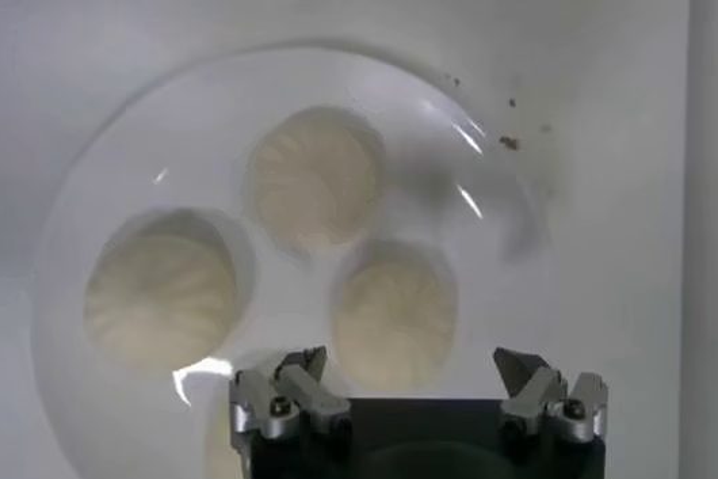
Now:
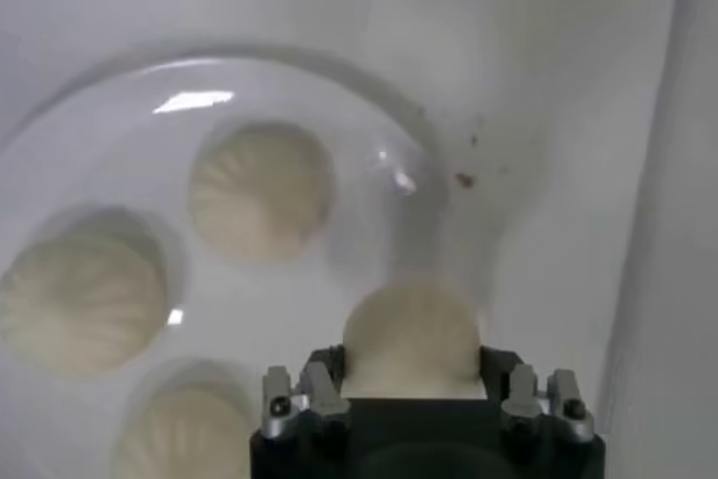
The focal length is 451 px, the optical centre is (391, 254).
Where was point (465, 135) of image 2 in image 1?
[507, 100]
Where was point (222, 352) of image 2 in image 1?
[296, 340]
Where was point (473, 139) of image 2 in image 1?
[515, 103]
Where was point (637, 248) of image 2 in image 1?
[699, 194]
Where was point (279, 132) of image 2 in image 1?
[328, 117]
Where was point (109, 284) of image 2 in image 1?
[186, 276]
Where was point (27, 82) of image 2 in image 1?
[92, 101]
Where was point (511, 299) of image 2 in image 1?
[576, 260]
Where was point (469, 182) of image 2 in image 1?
[514, 145]
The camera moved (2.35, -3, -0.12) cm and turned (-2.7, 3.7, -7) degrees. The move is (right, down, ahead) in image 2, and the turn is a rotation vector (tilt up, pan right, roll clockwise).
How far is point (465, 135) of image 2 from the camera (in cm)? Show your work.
Same point in image 1: (507, 100)
Lens distortion: small
Without the rotation = (507, 100) rotated by (2.7, -3.7, 7) degrees = (497, 92)
Disparity in y = 92 − 135 = -43 px
Pixels from centre = 92 − 254 = -162 px
Depth = (focal length × move down − pixels from centre × move ahead) / disparity = (451 × (-3) − (-162) × (-0.12)) / (-43) = (-1353 − 19.44) / (-43) = -1372.44 / (-43) = 31.9 cm
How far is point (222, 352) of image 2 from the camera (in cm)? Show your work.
Same point in image 1: (296, 340)
Lens distortion: small
Without the rotation = (296, 340) rotated by (2.7, -3.7, 7) degrees = (257, 305)
Disparity in y = 305 − 352 = -47 px
Pixels from centre = 305 − 254 = 51 px
Depth = (focal length × move down − pixels from centre × move ahead) / disparity = (451 × (-3) − 51 × (-0.12)) / (-47) = (-1353 − (-6.12)) / (-47) = -1346.88 / (-47) = 28.7 cm
